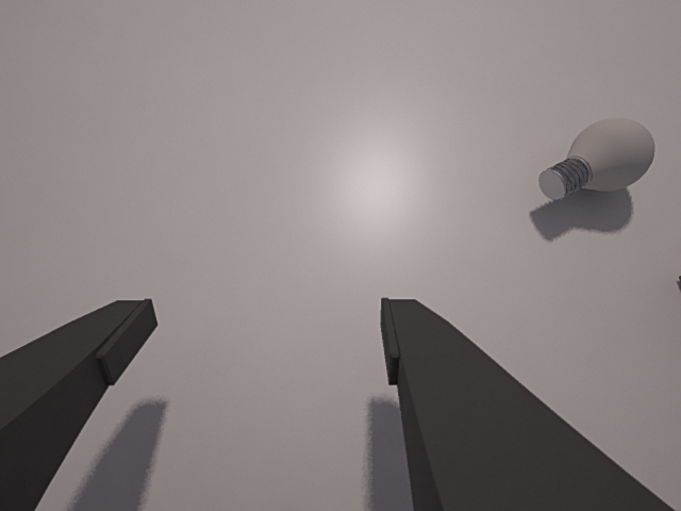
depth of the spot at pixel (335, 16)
0.199 meters
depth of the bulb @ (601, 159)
0.133 meters
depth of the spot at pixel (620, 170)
0.133 meters
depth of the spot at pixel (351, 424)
0.118 meters
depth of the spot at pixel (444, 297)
0.135 meters
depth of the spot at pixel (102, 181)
0.159 meters
